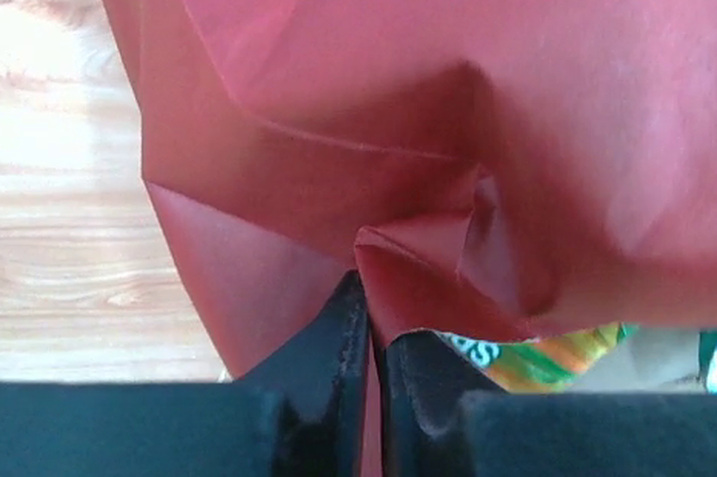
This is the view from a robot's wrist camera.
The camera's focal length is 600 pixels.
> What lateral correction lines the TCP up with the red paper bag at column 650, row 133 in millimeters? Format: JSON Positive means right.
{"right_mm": 42}
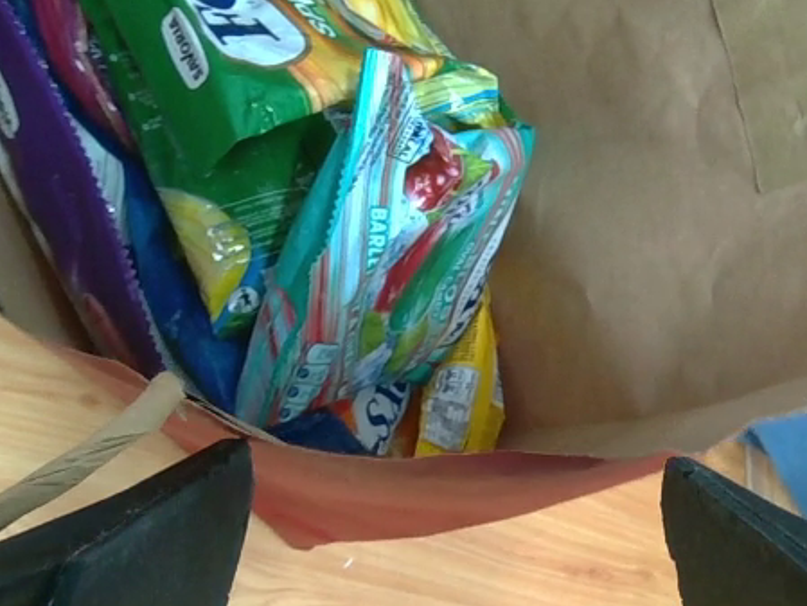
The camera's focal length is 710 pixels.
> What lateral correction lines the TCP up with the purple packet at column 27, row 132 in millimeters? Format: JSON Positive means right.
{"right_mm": -122}
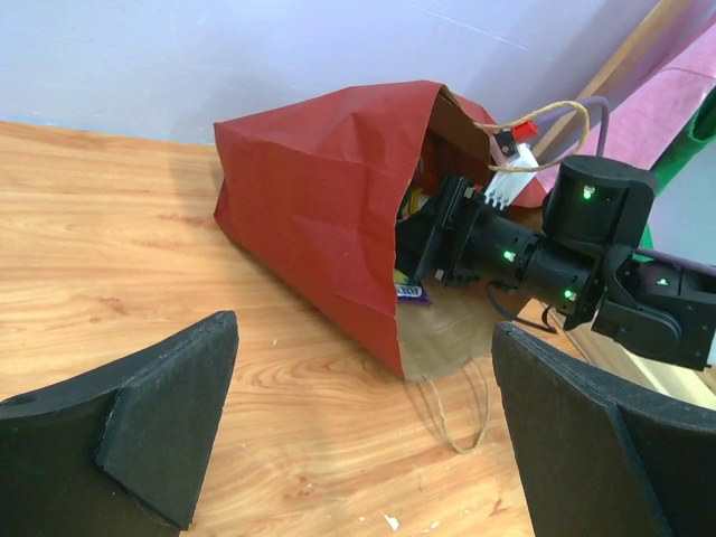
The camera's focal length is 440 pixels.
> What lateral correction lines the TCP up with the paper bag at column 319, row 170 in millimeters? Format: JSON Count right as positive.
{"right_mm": -40}
